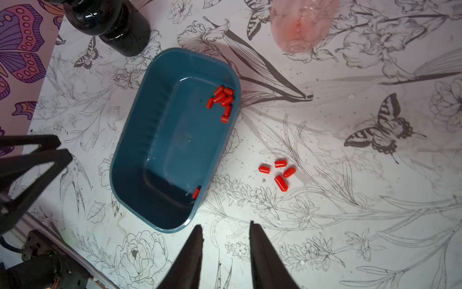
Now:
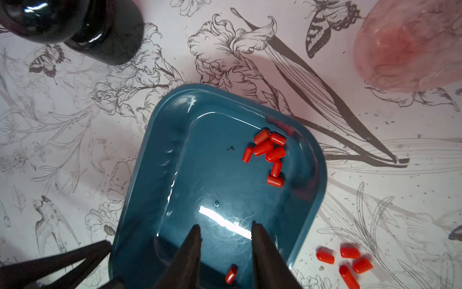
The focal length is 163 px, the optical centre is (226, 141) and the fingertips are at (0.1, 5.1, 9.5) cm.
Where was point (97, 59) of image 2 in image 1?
[120, 52]
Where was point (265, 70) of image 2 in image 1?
[223, 50]
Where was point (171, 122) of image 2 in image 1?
[161, 79]
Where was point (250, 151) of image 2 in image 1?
[211, 100]
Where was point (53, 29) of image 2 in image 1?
[97, 26]
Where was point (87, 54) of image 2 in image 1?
[114, 46]
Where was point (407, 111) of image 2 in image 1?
[308, 65]
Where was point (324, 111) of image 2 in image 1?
[260, 71]
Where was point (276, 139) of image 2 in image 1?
[227, 90]
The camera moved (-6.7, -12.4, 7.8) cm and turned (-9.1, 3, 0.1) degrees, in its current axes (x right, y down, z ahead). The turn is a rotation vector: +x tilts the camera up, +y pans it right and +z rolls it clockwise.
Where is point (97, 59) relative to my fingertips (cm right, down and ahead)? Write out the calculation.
In image 1: (120, 52)
Lens distortion: small, but non-square pixels can throw off triangulation
Depth ≈ 21.7 cm
Right of the camera ≈ -17.2 cm
Down from the camera ≈ -10.2 cm
Offset = (right, down, depth) - fingertips = (-17.2, -10.2, 21.7) - (0.1, 5.1, 9.5) = (-17.3, -15.3, 12.2) cm
Between the fingers? no
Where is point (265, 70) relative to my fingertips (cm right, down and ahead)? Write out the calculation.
In image 1: (223, 50)
Lens distortion: small, but non-square pixels can throw off triangulation
Depth ≈ 19.3 cm
Right of the camera ≈ 4.5 cm
Down from the camera ≈ -7.8 cm
Offset = (right, down, depth) - fingertips = (4.5, -7.8, 19.3) - (0.1, 5.1, 9.5) = (4.4, -12.9, 9.8) cm
Between the fingers? no
